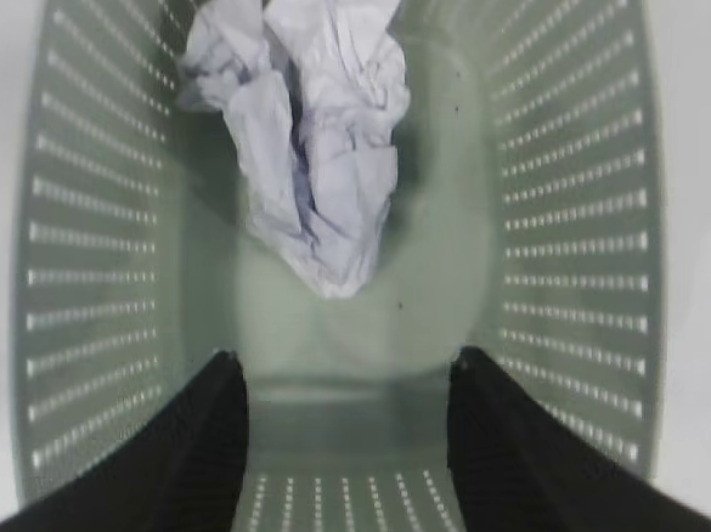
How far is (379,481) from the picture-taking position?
228mm

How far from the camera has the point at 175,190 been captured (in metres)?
0.229

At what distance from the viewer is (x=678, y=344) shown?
0.799ft

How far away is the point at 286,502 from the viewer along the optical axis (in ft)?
0.723

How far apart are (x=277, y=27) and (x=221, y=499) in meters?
0.160

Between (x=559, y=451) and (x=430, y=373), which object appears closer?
(x=559, y=451)

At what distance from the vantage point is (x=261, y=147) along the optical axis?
19.5cm

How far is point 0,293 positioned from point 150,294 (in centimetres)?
5.7

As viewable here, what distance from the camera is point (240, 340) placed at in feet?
0.759

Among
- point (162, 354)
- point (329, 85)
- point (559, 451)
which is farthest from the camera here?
point (162, 354)

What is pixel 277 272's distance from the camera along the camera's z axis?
23.2cm

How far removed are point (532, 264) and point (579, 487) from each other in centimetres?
15.7

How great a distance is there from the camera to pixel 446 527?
206 mm

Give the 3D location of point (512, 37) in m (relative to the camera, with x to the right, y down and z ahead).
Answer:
(0.059, -0.086, 0.222)

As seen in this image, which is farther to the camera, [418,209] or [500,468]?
[418,209]

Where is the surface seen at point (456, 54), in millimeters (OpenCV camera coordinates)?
(41, -86, 239)

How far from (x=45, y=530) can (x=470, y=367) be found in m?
0.070

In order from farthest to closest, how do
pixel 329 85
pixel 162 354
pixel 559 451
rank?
1. pixel 162 354
2. pixel 329 85
3. pixel 559 451

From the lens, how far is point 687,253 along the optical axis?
0.245 m

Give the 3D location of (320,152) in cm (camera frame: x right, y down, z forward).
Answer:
(-1.2, -3.9, 20.3)

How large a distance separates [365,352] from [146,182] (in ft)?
0.345

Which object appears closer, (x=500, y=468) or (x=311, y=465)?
(x=500, y=468)

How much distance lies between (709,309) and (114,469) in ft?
0.791
